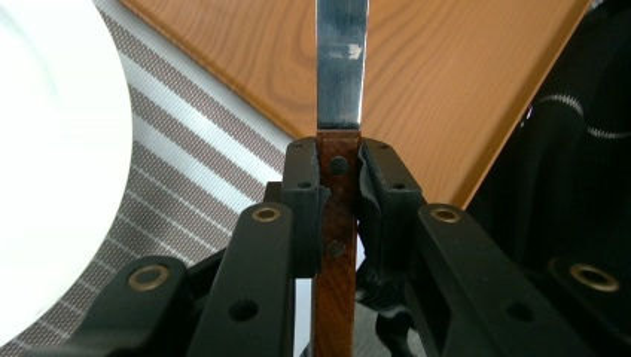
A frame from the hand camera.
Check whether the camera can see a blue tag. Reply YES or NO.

NO

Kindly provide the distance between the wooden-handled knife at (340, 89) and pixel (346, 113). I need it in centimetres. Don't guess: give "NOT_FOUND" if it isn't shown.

0.7

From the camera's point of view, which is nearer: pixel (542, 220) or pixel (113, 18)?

pixel (113, 18)

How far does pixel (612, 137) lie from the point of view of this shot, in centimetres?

26.0

